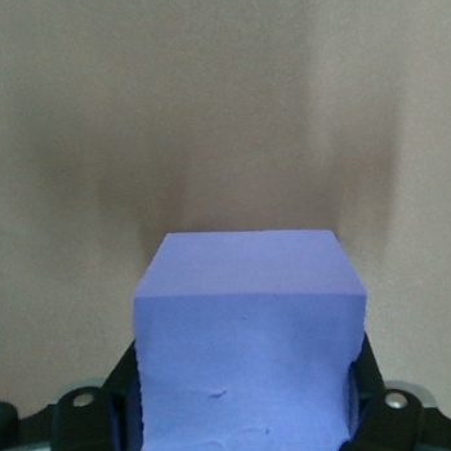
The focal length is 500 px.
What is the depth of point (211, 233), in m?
0.180
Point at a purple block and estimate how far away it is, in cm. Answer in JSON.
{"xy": [249, 318], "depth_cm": 12.7}
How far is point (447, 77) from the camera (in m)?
0.177
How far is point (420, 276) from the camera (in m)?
0.189
